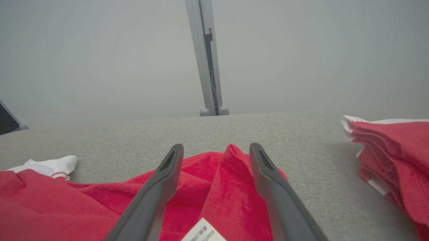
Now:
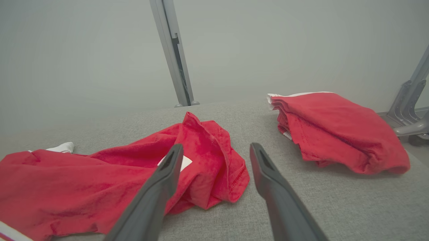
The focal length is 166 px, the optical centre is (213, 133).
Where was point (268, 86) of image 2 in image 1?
[313, 94]
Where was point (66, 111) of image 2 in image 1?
[89, 107]
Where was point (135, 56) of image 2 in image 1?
[162, 53]
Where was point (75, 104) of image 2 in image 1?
[98, 101]
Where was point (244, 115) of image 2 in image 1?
[298, 140]
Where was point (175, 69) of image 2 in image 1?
[205, 70]
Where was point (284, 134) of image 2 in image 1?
[370, 182]
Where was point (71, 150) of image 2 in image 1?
[70, 169]
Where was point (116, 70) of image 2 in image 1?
[141, 67]
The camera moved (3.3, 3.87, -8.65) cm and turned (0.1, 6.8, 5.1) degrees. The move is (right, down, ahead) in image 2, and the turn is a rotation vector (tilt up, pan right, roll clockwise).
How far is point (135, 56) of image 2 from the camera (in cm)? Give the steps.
Same point in image 1: (162, 53)
Lens distortion: small
Without the rotation = (162, 53) rotated by (-0.1, -6.8, -5.1) degrees = (132, 56)
Disparity in x = 132 - 135 = -3 px, too small to triangulate
Depth by eye ~ 61.0 cm
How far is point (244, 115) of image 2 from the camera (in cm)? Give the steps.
Same point in image 1: (298, 140)
Lens distortion: small
Without the rotation = (298, 140) rotated by (-0.1, -6.8, -5.1) degrees = (275, 134)
Disparity in x = 275 - 244 = 31 px
Pixels from centre = 275 - 213 = 62 px
Depth = (focal length * move right - pixels from centre * move ahead) / disparity = (166 * 3.3 - 62 * (-8.65)) / 31 = (547.8 - (-536.3)) / 31 = 1084.1 / 31 = 35.0 cm
